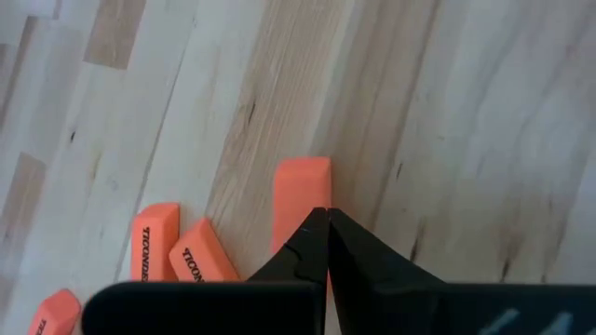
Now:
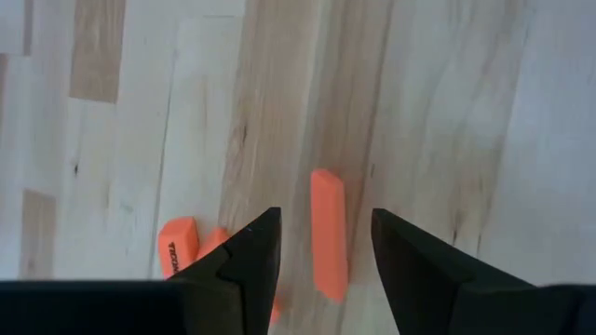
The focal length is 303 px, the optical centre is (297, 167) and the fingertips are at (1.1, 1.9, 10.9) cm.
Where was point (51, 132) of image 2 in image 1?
[58, 96]
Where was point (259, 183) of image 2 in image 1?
[257, 172]
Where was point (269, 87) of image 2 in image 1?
[288, 61]
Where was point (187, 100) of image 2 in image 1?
[197, 69]
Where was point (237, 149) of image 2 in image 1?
[240, 128]
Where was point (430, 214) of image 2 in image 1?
[473, 236]
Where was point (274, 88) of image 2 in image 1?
[293, 62]
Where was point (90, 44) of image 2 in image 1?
[114, 8]
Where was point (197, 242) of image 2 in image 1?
[177, 232]
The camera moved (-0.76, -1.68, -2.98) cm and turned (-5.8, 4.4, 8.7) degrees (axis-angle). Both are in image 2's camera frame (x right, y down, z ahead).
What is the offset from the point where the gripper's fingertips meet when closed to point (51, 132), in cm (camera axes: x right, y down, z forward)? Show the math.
Same point in image 1: (58, 96)
Lens distortion: small
Corrected for the turn = (58, 96) rotated by (5.8, -4.4, -8.7) degrees = (0, 100)
Shift in x = 0 - 51 = -51 px
Pixels from centre = 0 - 297 = -297 px
Depth = (focal length · move right - pixels from centre · move ahead) / shift = (303 · (-0.76) - (-297) · (-2.98)) / (-51) = (-230.28 - 885.06) / (-51) = -1115.34 / (-51) = 21.9 cm
Right of the camera ≈ -18.0 cm
Down from the camera ≈ -2.6 cm
From the fingertips = (right, down, depth) - fingertips = (-18.0, -2.6, 21.9) - (1.1, 1.9, 10.9) = (-19.1, -4.5, 11.0) cm
Is that point where the fingertips would close? no
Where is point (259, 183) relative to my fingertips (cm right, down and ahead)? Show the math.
Same point in image 1: (257, 172)
Lens distortion: small
Corrected for the turn = (257, 172) rotated by (5.8, -4.4, -8.7) degrees = (232, 149)
Shift in y = 149 - 183 = -34 px
Pixels from centre = 149 - 167 = -18 px
Depth = (focal length · move down - pixels from centre · move ahead) / shift = (303 · (-1.68) - (-18) · (-2.98)) / (-34) = (-509.04 - 53.64) / (-34) = -562.68 / (-34) = 16.5 cm
Right of the camera = (x - centre x) · depth / focal length = (259 - 297) · 16.5 / 303 = -2.1 cm
Down from the camera = (y - centre y) · depth / focal length = (183 - 167) · 16.5 / 303 = 0.9 cm
From the fingertips = (right, down, depth) - fingertips = (-2.1, 0.9, 16.5) - (1.1, 1.9, 10.9) = (-3.2, -1.0, 5.6) cm
Is that point where the fingertips would close? no
